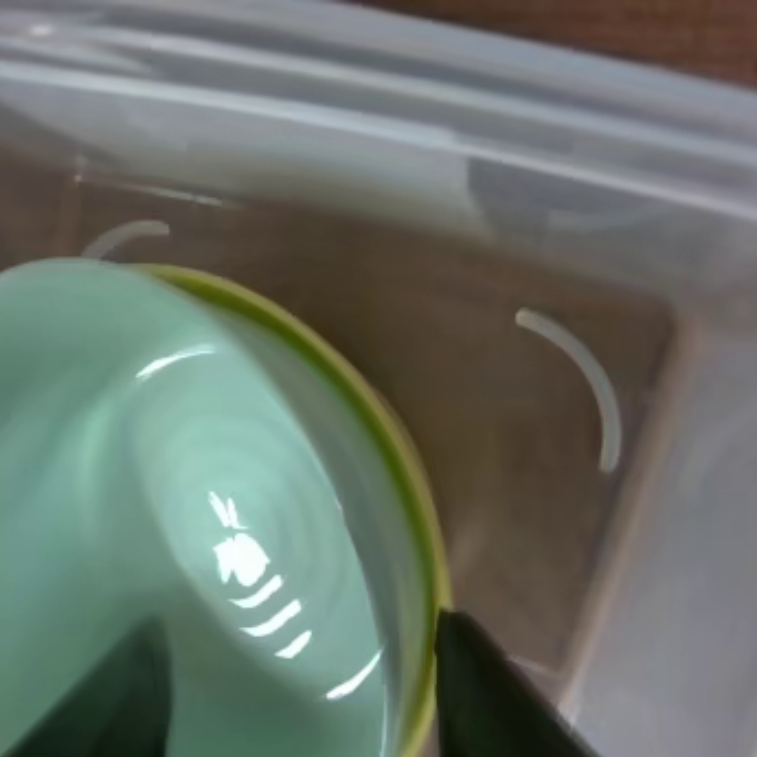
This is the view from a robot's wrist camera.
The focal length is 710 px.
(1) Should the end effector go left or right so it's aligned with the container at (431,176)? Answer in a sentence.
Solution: It's right for the container.
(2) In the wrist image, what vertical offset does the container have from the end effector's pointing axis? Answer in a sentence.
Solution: Shift 4.9cm up to line up.
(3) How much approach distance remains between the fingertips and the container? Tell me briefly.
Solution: Approx. 9.4cm.
